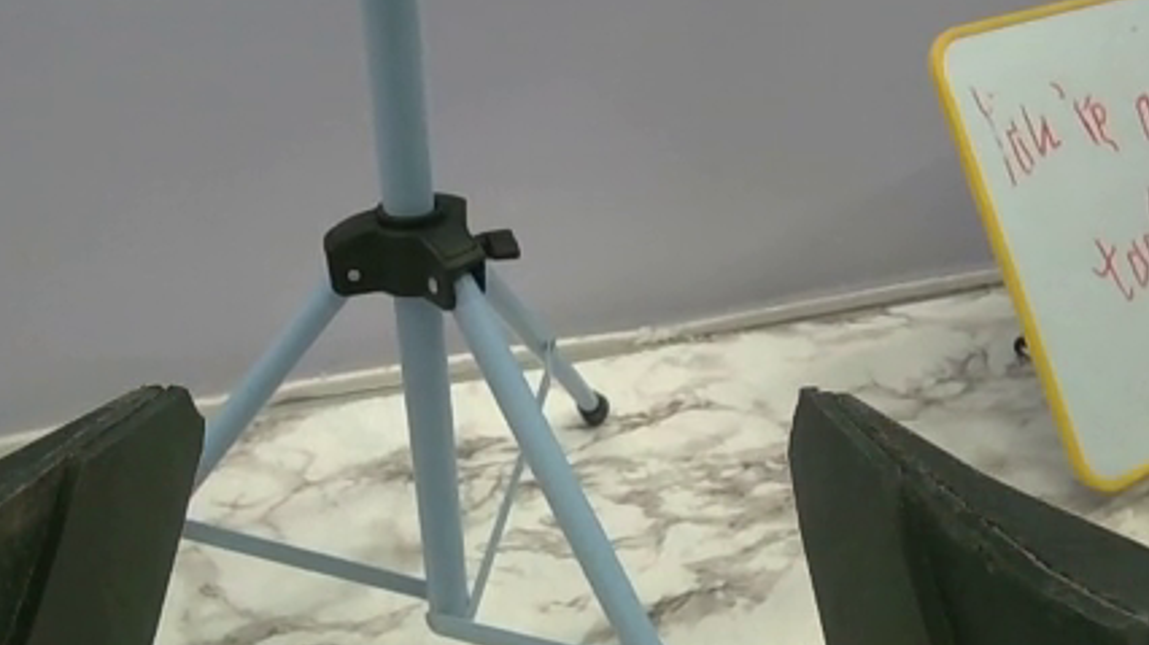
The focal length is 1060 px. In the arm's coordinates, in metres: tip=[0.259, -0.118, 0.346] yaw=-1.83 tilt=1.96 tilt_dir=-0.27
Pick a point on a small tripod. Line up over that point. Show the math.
Small tripod: pixel (411, 249)
Going straight down, the gripper lands: below the image
Error right in the image ≈ -0.040 m
Error up in the image ≈ 0.222 m
Image right, in the arm's axes = (cos(yaw), sin(yaw)) = (cos(-1.83), sin(-1.83)) = (-0.256, -0.967)
Image up, in the arm's axes = (-sin(yaw), cos(yaw)) = (0.967, -0.256)
Move = error right * image right + error up * image up = -0.040 * (-0.256, -0.967) + 0.222 * (0.967, -0.256) = (0.225, -0.018) m
Goal = tip + move = (0.259, -0.118) + (0.225, -0.018) = (0.484, -0.136) m
Distance to move = sqrt(0.225^2 + (-0.018)^2) = 0.226 m
Lined up before moving (within 0.02 m)? 0.226 >= 0.02, so no
